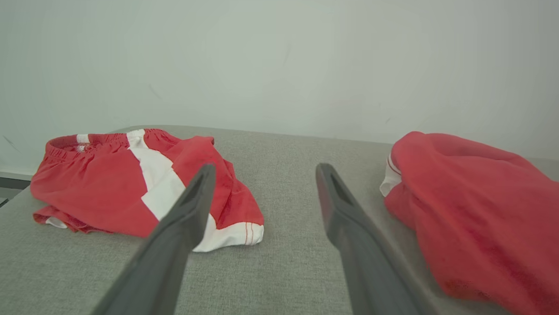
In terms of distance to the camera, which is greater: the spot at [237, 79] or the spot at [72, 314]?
It would be the spot at [237, 79].
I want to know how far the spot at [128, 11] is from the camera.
The camera is 0.494m from the spot at [128, 11].
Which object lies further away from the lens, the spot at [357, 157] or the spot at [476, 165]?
I think the spot at [357, 157].
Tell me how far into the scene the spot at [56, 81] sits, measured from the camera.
0.557m.
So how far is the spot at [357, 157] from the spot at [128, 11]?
Estimated: 0.549m.
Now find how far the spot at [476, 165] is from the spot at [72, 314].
I get 0.374m.
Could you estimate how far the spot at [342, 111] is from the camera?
Roughly 0.606m.
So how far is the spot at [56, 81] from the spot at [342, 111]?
About 0.699m.
